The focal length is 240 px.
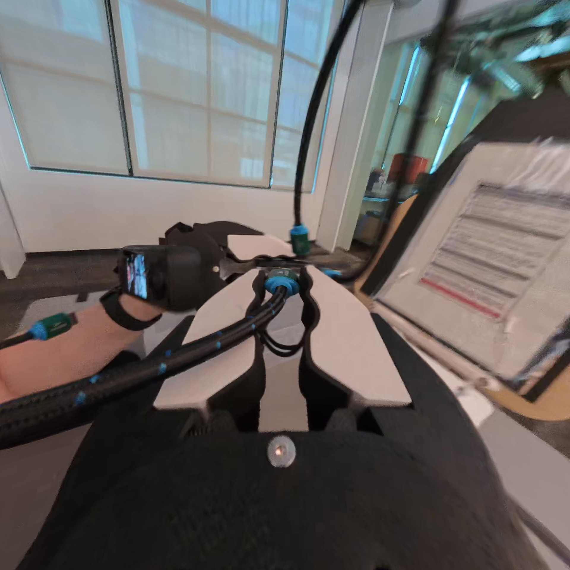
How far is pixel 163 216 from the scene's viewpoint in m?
2.581

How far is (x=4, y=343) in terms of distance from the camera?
0.285 meters

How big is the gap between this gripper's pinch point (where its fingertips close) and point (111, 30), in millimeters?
2988

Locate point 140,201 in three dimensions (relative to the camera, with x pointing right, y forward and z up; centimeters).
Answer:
(-146.1, 241.8, 84.2)

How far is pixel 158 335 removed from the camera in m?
0.499

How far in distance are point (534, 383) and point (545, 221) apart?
20.5cm

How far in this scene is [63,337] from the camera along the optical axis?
0.296m

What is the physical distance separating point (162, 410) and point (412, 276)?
17.60 inches

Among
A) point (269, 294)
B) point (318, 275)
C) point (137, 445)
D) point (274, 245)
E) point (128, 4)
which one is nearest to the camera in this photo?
point (137, 445)

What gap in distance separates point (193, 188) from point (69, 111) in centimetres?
107.2

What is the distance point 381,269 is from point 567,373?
0.892 feet

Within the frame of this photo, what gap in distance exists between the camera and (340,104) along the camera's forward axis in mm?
3085

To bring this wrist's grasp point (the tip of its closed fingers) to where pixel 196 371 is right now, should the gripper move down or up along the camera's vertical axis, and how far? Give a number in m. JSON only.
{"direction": "down", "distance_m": 0.034}

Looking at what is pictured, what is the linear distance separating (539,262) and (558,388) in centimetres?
15.2

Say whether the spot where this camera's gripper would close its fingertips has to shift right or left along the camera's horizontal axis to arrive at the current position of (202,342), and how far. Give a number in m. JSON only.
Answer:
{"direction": "left", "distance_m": 0.026}

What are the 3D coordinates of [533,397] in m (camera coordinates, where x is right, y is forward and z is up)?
(0.301, 0.290, -0.136)

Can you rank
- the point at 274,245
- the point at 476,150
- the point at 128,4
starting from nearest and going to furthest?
1. the point at 274,245
2. the point at 476,150
3. the point at 128,4

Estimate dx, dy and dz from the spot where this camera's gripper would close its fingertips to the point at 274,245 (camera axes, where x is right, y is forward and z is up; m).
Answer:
(-0.010, 0.119, 0.037)

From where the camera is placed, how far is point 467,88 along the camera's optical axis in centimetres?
426.0

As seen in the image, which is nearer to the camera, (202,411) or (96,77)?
(202,411)

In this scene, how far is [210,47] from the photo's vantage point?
2250 mm

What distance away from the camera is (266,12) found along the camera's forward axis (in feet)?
7.713

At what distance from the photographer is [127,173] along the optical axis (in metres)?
2.308

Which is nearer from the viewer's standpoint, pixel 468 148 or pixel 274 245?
pixel 274 245

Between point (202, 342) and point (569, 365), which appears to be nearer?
point (202, 342)

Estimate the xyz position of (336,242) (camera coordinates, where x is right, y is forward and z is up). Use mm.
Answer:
(837, 3886, 683)
